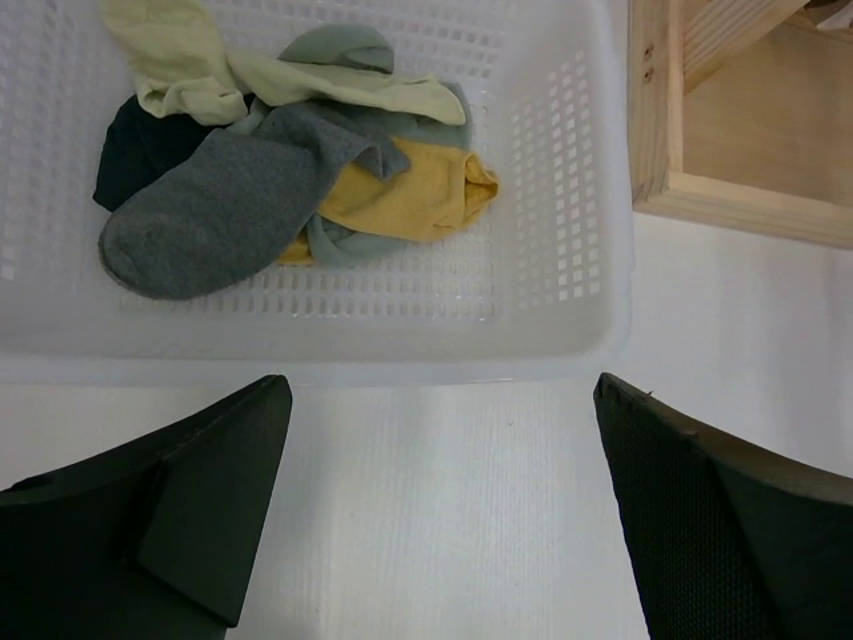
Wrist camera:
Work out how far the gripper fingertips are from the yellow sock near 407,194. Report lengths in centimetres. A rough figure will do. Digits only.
23
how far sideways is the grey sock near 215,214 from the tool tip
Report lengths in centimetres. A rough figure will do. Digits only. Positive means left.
14
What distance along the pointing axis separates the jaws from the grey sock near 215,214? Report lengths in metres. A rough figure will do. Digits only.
0.18
